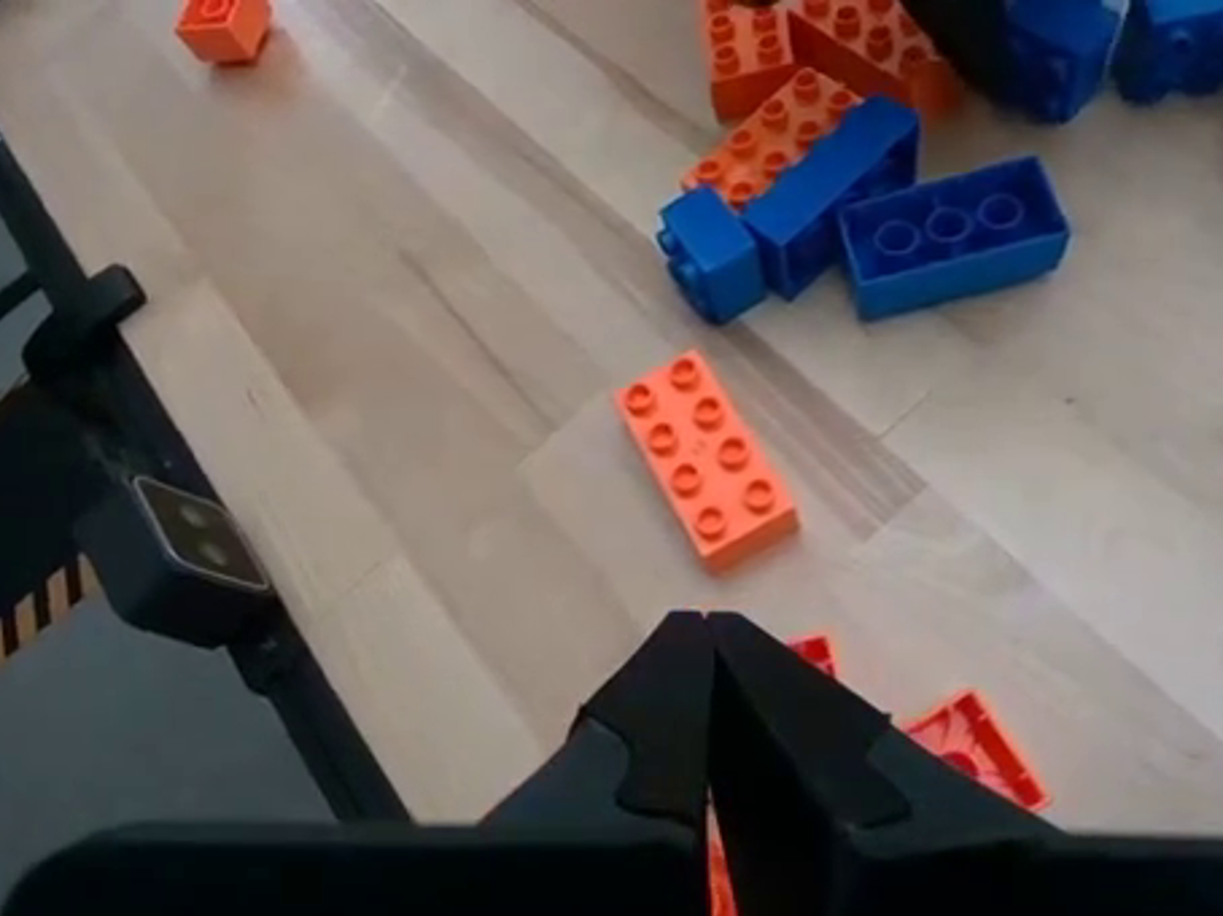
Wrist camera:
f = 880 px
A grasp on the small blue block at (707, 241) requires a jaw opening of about 27mm.
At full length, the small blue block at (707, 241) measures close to 42mm.
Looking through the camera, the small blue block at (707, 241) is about 279mm away.
